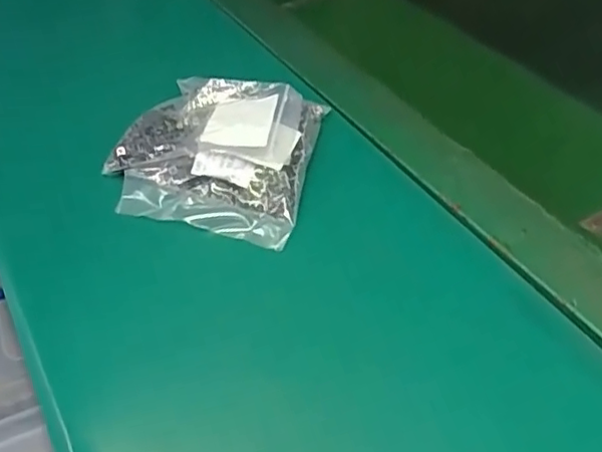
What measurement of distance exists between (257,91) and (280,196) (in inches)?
3.95

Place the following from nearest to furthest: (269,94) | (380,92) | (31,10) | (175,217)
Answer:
1. (175,217)
2. (269,94)
3. (380,92)
4. (31,10)

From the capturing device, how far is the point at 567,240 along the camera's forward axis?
1.465 feet

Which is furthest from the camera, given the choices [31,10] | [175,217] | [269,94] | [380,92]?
[31,10]

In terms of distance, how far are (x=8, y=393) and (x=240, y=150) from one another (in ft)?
1.650

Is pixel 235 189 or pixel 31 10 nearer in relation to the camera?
pixel 235 189

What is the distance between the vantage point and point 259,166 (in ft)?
1.491

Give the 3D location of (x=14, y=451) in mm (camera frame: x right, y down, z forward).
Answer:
(-326, 257, 676)

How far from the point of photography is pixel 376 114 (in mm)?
563

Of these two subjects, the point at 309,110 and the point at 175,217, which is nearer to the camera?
the point at 175,217

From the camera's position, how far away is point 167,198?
45.0 cm

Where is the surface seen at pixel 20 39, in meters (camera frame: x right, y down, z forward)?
(-0.368, -0.245, 0.787)

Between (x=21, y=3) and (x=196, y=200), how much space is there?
1.594 feet

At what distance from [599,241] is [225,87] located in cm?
29.7

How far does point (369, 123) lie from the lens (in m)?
0.557

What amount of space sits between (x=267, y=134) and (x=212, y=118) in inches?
1.89

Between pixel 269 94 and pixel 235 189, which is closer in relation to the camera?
pixel 235 189

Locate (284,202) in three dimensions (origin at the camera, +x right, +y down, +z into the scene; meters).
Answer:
(-0.012, -0.017, 0.441)

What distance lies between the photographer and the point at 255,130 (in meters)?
0.465

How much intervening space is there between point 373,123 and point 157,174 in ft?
0.663

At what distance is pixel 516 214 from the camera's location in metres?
0.458

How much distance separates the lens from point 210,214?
0.441 metres

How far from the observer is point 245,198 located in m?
0.449
